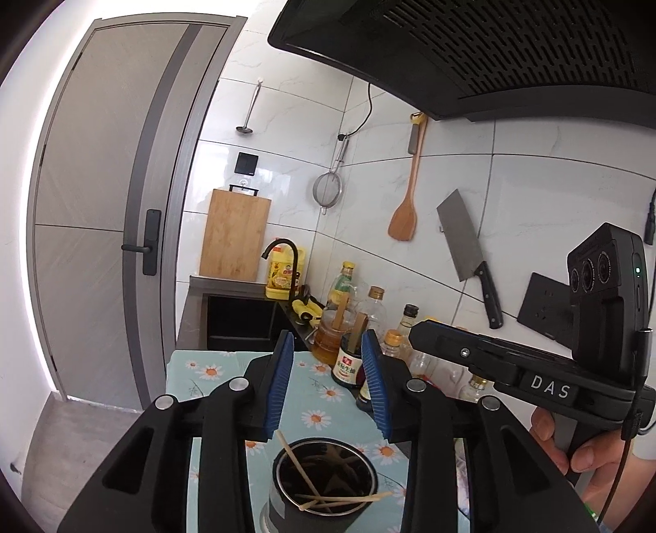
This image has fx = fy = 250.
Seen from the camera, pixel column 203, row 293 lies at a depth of 934 millimeters.
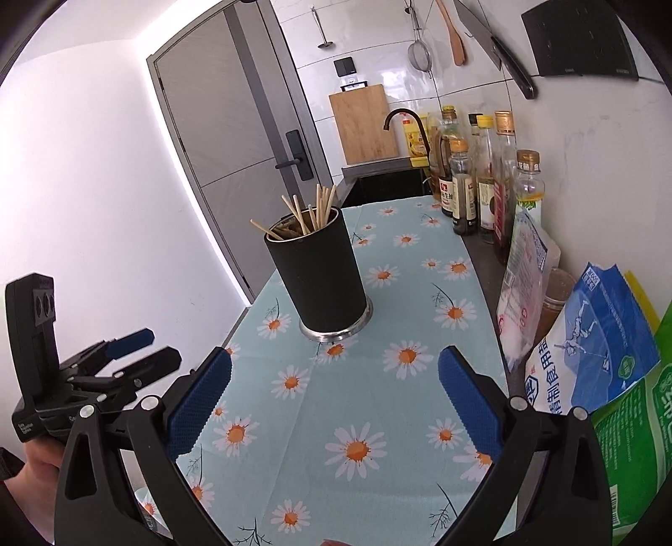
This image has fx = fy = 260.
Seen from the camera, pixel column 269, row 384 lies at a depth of 326 millimeters.
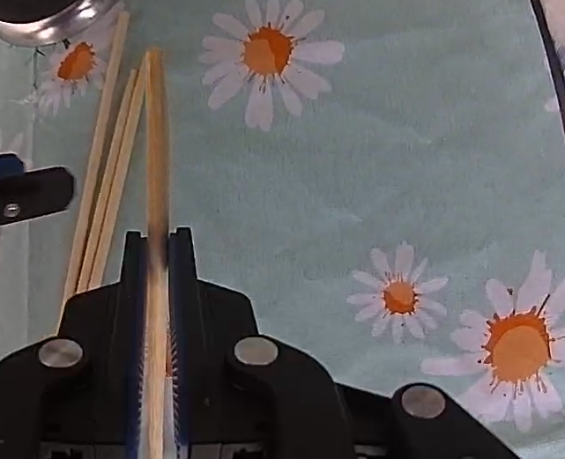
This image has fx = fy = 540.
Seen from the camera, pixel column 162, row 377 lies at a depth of 137 millimeters.
